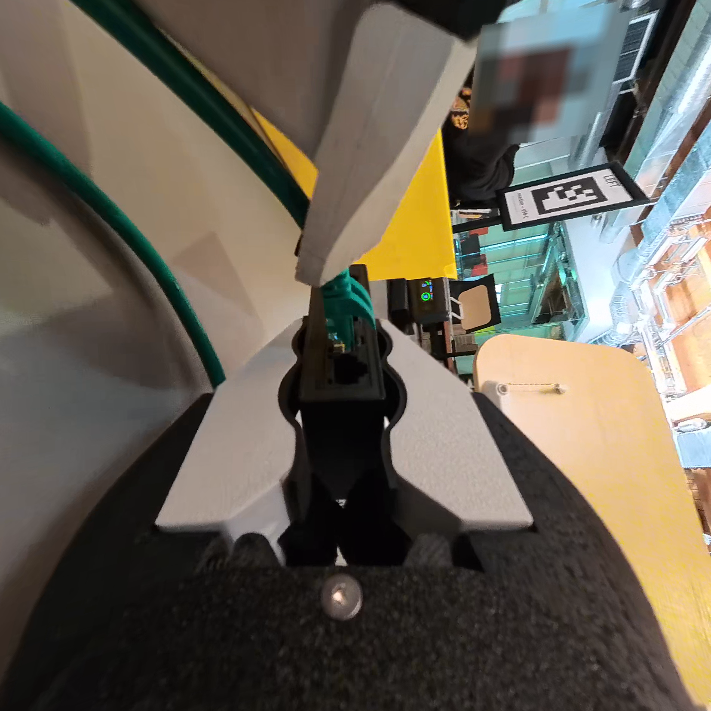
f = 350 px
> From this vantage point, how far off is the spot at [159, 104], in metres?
roughly 0.137 metres
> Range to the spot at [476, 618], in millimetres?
roughly 48 millimetres
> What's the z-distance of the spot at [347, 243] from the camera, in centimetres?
roughly 7.5 centimetres
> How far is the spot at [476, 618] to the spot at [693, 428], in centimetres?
roughly 506.0 centimetres
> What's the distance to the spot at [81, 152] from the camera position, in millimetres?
roughly 105 millimetres
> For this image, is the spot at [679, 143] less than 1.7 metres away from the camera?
no
